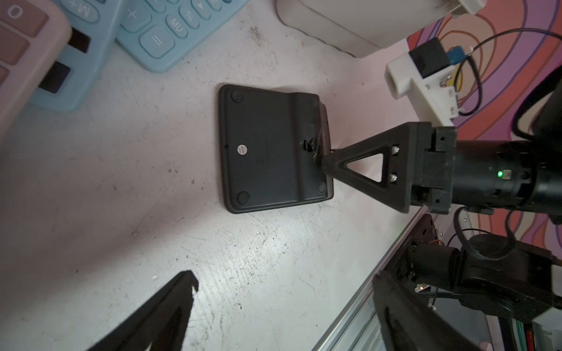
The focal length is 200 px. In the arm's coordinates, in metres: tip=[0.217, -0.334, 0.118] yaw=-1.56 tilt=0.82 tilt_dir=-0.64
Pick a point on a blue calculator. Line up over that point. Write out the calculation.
Blue calculator: at (164, 27)
Spot straight below the gripper: (220, 246)
Error right in the picture ≈ -0.057 m
Error up in the picture ≈ 0.169 m
Picture right, in the arm's axes = (cos(yaw), sin(yaw)) = (cos(-1.56), sin(-1.56)) = (0.011, -1.000)
Picture up, in the arm's axes = (-sin(yaw), cos(yaw)) = (1.000, 0.011)
Move = error right · picture right + error up · picture up = -0.057 · (0.011, -1.000) + 0.169 · (1.000, 0.011) = (0.168, 0.059) m
Goal = tip + move = (0.217, -0.334) + (0.168, 0.059) = (0.385, -0.275) m
Distance to move = √(0.168² + 0.059²) = 0.178 m
Lined up already (within 0.02 m)? 0.178 ≥ 0.02, so no
